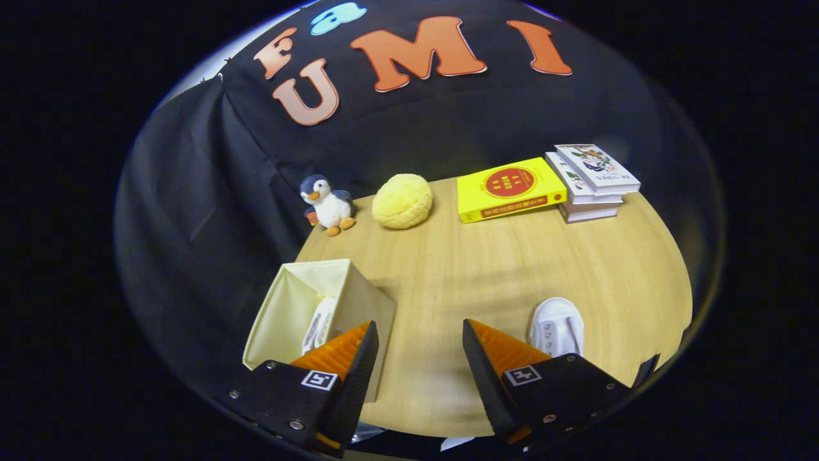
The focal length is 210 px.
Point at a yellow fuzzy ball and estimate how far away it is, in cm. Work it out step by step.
Pixel: (402, 202)
Opposite edges: (372, 201), (432, 201)
Span in pixels = 432 − 372 = 60 px
Physical span ≈ 15.2 cm
Distance from the camera = focal length × physical span / span in pixels = 210 × 15.2 / 60 = 53.2 cm
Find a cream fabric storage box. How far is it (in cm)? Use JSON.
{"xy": [291, 301], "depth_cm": 35.8}
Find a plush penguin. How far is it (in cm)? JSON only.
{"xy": [327, 203], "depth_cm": 61.4}
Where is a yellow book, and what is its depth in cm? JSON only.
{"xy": [508, 189], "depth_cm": 45.1}
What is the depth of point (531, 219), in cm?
43.2
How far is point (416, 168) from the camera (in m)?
0.734
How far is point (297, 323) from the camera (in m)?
0.355
